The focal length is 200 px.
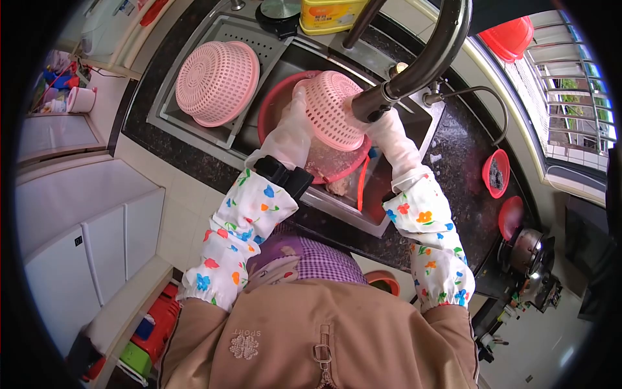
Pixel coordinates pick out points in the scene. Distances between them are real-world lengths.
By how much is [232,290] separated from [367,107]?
0.30 meters

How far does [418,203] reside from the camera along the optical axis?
305mm

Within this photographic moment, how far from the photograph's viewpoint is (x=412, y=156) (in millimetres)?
314

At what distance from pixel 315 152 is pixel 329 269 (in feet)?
1.04

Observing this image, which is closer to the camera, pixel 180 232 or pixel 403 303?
pixel 403 303

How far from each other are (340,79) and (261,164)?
0.25 m

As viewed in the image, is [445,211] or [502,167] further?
[502,167]

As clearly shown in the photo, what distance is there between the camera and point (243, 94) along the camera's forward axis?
39.2 cm

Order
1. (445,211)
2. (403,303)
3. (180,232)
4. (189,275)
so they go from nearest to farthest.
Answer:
1. (189,275)
2. (403,303)
3. (445,211)
4. (180,232)

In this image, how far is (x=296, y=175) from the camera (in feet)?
1.05

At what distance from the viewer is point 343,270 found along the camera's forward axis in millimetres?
367

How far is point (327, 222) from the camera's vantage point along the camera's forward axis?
1.623ft

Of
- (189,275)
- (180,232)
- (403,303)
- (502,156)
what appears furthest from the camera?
(180,232)

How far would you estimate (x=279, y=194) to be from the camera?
0.994ft

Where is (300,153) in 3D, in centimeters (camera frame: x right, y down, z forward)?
(-3.2, -7.0, 33.8)

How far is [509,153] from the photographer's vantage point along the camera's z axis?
0.46 m

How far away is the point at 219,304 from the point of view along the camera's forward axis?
18.6 cm

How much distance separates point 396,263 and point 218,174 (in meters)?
0.56

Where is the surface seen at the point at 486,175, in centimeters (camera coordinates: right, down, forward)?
(55.3, -5.9, 47.9)

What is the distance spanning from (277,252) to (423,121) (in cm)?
52.7

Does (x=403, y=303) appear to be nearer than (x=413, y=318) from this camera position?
No

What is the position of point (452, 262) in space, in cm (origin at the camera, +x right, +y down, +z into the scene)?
(21.5, 11.2, 25.4)

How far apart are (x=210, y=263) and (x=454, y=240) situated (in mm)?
387
